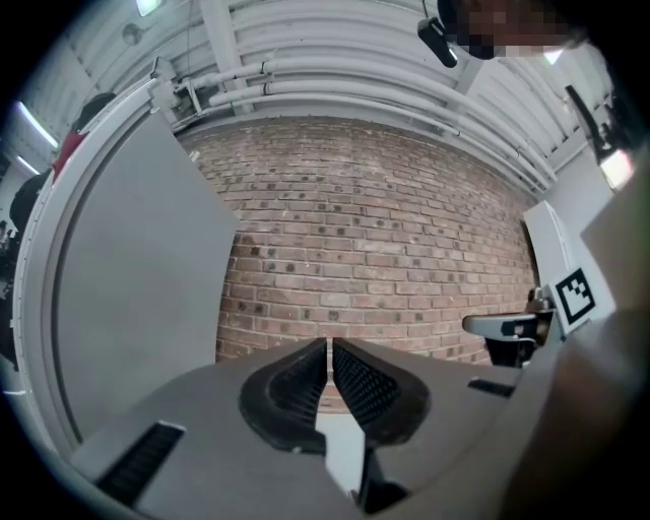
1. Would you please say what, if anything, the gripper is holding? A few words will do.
Nothing that can be seen
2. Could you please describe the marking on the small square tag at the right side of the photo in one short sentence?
It has a blocky black-and-white pattern, with white squares inside a black border.
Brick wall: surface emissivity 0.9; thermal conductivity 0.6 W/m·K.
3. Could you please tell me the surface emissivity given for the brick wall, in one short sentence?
The brick wall's surface emissivity is given as 0.9.
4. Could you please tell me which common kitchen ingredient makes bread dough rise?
Yeast
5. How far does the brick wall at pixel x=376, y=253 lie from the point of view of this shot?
63.0 cm
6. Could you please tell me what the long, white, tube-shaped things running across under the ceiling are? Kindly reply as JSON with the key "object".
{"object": "pipes"}
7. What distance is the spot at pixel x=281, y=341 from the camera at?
51.8 cm
